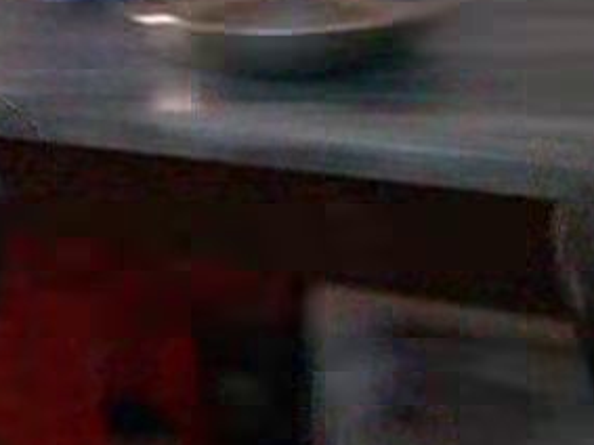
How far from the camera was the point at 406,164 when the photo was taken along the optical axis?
12.57 inches

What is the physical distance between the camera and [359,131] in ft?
1.097

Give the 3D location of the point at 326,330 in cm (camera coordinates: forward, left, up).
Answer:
(96.8, -3.0, -11.8)

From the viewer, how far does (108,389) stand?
0.688 metres

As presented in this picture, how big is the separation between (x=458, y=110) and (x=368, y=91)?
1.48 inches

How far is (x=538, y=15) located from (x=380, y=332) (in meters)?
0.550

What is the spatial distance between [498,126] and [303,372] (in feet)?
2.395

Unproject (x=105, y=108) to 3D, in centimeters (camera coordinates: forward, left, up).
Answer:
(35.5, 8.1, 4.8)

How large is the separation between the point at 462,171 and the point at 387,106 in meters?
0.052

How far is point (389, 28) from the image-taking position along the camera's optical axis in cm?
36.5

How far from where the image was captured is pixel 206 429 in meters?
0.924

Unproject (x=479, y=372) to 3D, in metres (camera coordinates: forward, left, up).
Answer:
(0.898, -0.180, -0.149)

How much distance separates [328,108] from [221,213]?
6.1 cm

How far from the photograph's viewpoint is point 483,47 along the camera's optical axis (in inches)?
16.04

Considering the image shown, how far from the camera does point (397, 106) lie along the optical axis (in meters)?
0.351

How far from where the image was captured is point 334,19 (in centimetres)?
42.1

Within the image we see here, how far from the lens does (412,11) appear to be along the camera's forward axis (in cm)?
41.9
